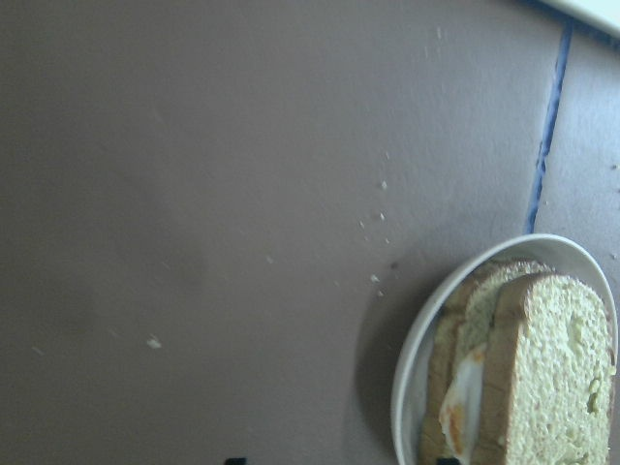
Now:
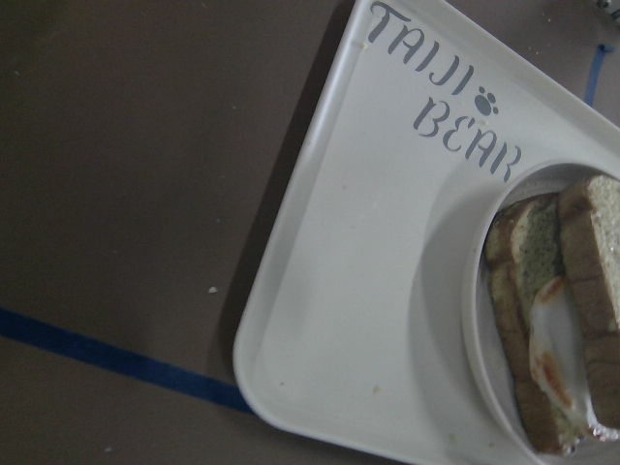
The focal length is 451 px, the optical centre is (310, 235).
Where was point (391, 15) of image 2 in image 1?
out of view
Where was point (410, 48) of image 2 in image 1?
out of view
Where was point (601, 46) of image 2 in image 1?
out of view
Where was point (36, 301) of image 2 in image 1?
out of view
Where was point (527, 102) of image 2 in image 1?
out of view
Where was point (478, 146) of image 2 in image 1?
out of view
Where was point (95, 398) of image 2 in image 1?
out of view
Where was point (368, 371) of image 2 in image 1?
out of view
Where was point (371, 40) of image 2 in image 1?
out of view
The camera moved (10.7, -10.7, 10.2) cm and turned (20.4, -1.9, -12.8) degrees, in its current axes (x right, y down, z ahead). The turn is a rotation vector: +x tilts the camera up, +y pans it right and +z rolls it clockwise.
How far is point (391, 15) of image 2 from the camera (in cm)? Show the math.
In image 1: out of view, so can't triangulate
Estimated depth ≈ 27.5 cm
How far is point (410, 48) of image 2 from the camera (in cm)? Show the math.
In image 1: out of view, so can't triangulate
Estimated depth ≈ 27.7 cm
